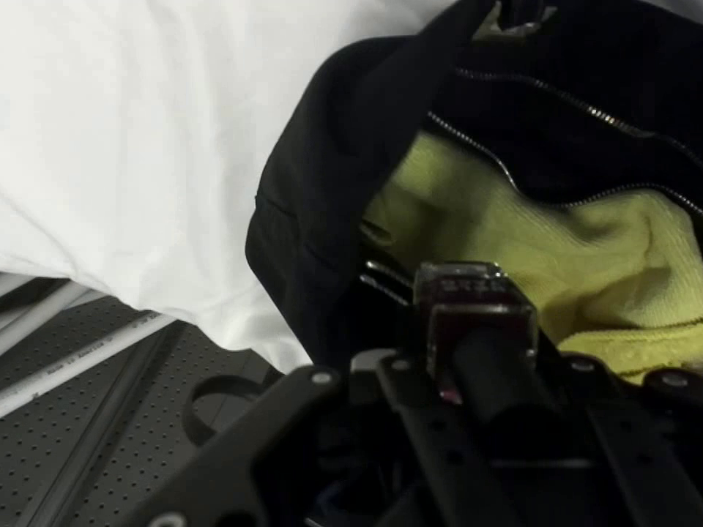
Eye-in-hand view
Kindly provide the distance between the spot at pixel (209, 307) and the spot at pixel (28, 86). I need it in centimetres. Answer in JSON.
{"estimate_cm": 19.3}

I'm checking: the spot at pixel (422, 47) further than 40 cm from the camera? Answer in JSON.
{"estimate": false}

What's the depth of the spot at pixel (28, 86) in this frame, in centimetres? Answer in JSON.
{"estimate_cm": 35.9}

